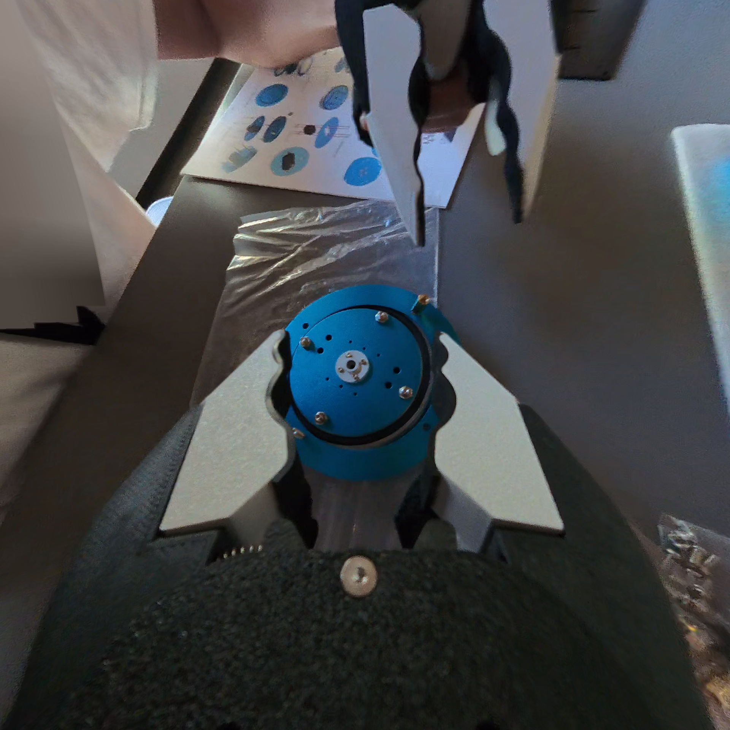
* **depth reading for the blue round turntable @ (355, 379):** 177mm.
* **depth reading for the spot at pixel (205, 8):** 278mm.
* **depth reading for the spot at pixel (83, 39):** 232mm.
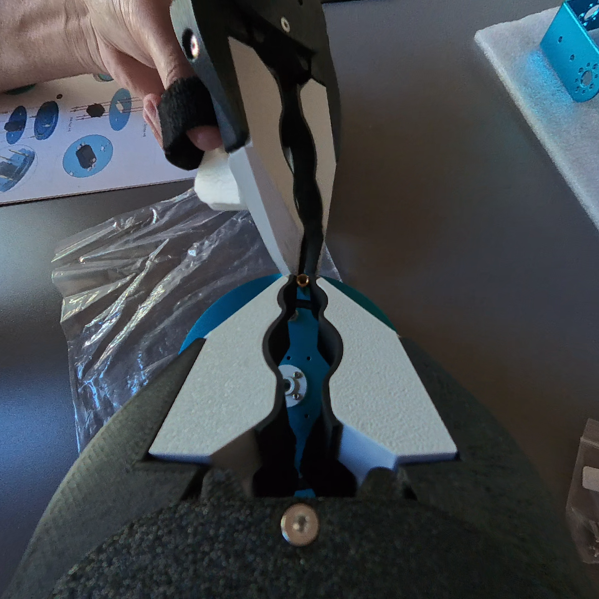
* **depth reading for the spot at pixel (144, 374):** 186mm.
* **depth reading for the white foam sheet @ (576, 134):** 199mm.
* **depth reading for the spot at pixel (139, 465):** 61mm.
